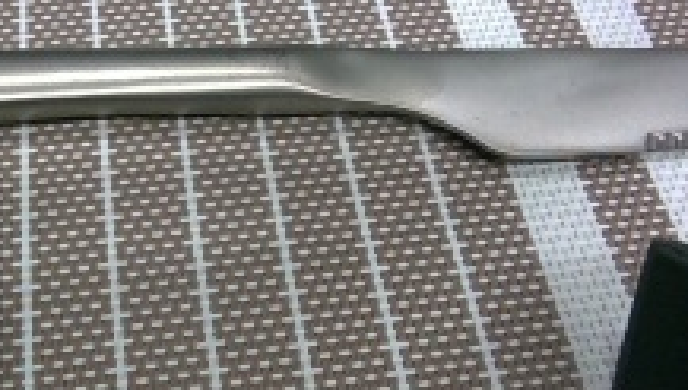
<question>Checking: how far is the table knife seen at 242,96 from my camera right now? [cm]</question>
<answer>11</answer>
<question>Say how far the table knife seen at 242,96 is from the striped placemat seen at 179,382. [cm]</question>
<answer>5</answer>
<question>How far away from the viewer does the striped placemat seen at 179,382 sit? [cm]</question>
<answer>9</answer>
